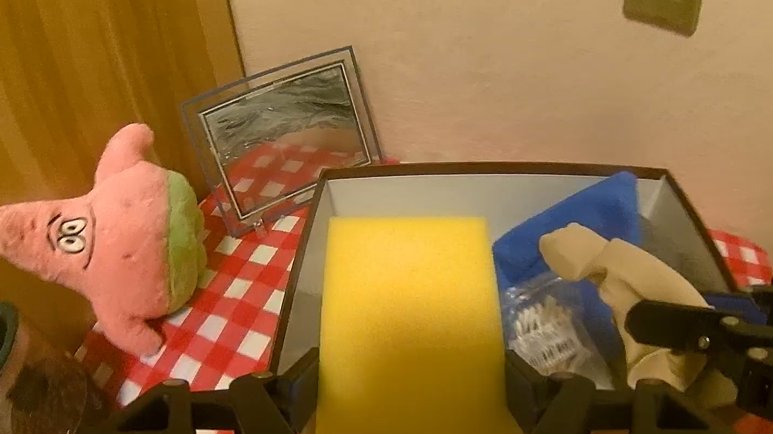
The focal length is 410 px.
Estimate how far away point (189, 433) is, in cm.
6.8
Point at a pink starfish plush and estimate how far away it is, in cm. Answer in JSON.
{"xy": [123, 244], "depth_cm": 29.9}
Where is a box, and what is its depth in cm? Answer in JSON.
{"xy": [504, 192], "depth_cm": 36.6}
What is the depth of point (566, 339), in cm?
28.5
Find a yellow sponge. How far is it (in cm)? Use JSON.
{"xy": [410, 381], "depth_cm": 12.9}
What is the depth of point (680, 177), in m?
0.420
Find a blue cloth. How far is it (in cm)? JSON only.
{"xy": [606, 207], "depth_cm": 31.4}
